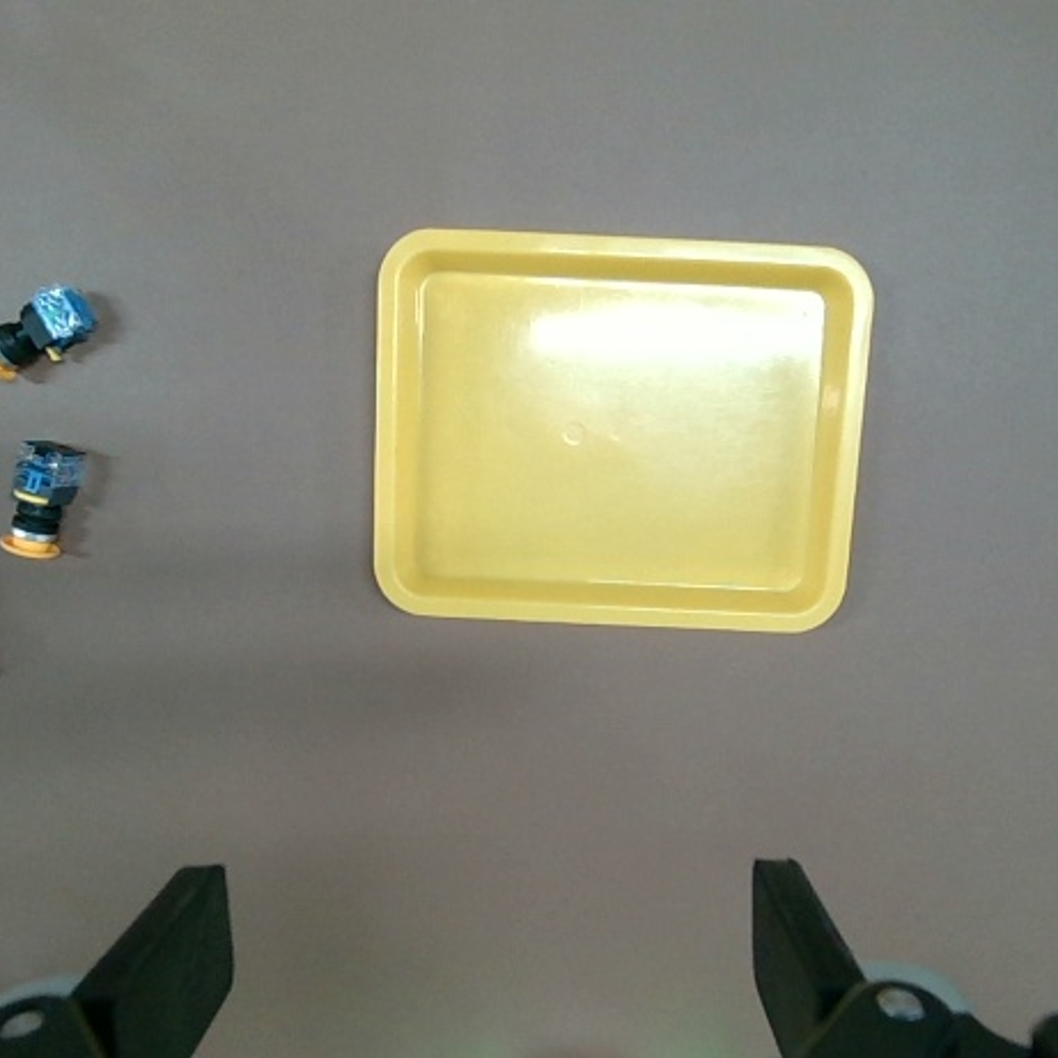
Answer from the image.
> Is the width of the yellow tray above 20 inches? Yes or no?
no
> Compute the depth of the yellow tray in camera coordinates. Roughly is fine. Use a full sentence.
The image puts the yellow tray at a depth of 25 inches.
